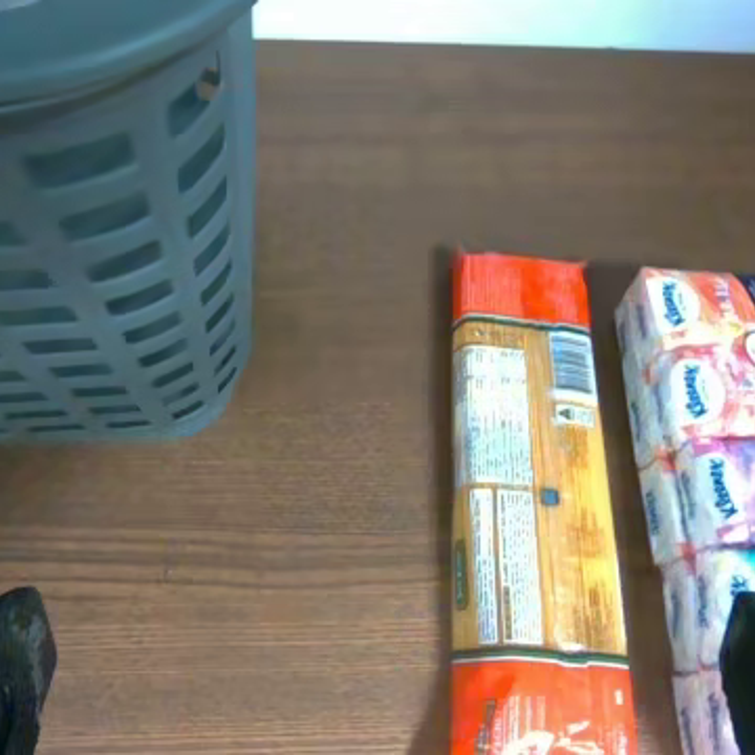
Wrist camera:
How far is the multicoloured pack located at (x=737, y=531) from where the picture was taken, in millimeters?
315
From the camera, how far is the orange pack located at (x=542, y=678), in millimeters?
302
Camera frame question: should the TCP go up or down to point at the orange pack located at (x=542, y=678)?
down
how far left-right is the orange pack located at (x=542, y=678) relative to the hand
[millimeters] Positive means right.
68
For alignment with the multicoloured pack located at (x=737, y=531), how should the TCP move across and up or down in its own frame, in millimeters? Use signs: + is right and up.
[161, -125]
